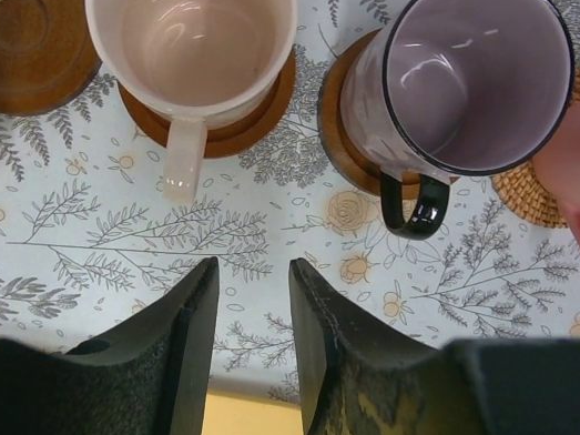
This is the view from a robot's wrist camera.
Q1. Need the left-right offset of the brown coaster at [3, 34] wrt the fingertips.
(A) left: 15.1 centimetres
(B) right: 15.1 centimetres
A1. (A) left: 15.1 centimetres

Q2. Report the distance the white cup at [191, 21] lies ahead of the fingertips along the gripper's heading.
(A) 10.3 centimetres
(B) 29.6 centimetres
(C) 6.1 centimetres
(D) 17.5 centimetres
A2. (D) 17.5 centimetres

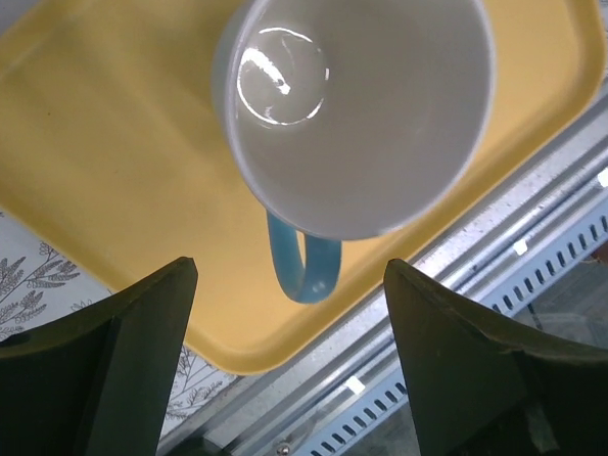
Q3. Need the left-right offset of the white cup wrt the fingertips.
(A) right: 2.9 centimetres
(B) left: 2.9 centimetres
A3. (A) right: 2.9 centimetres

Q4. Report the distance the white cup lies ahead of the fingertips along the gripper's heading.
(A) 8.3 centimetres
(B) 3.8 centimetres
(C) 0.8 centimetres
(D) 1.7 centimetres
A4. (A) 8.3 centimetres

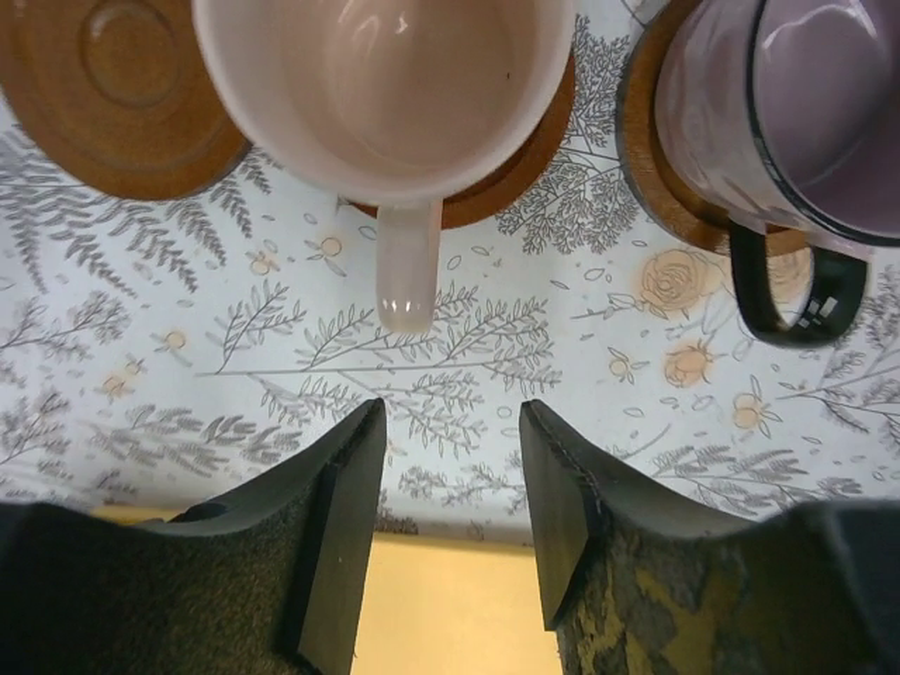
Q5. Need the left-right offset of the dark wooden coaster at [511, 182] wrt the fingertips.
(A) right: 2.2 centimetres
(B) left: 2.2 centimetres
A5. (A) right: 2.2 centimetres

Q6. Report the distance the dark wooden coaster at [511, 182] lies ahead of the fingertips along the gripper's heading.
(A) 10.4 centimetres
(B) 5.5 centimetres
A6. (A) 10.4 centimetres

